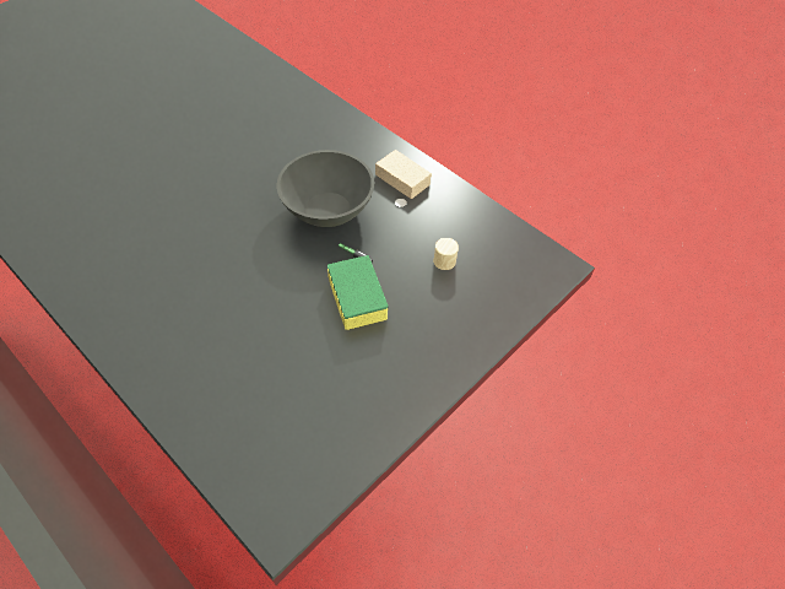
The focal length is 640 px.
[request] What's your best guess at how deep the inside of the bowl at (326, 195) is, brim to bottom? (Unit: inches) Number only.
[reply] 2.2
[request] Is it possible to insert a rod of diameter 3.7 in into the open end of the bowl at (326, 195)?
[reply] yes
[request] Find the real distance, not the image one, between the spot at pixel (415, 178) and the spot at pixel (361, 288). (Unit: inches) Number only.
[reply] 9.5
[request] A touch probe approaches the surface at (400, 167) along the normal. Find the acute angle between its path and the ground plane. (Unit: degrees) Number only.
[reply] 90
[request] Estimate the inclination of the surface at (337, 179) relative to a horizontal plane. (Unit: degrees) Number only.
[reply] 52
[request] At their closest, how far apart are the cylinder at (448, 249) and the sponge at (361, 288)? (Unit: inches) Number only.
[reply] 3.8
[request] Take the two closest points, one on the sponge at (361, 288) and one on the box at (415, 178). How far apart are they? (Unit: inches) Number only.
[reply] 6.3
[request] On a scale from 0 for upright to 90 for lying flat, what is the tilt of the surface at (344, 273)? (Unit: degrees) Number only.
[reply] 90
